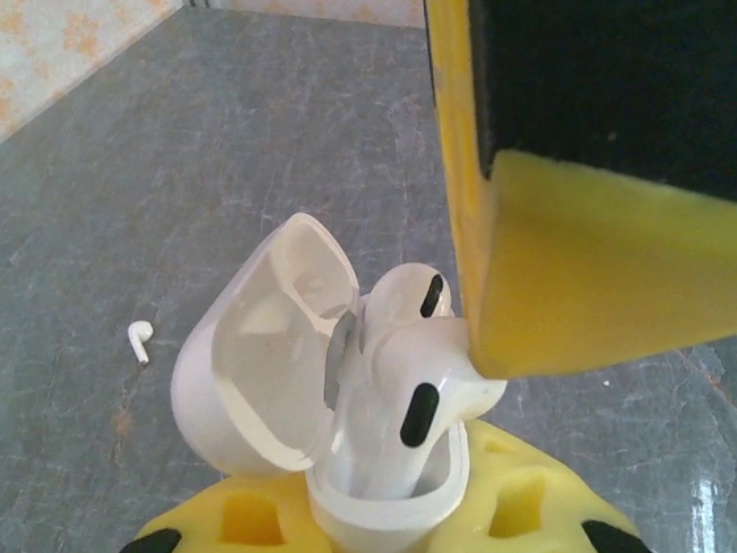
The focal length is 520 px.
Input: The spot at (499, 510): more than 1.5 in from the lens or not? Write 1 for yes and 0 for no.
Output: 1
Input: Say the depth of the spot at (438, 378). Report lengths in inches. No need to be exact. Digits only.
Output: 3
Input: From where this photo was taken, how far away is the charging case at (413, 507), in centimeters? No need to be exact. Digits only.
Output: 6
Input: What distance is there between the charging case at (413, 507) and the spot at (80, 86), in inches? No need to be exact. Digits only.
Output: 28
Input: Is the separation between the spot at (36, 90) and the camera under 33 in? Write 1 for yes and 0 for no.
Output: 1
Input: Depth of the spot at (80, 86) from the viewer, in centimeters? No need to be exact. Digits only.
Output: 62
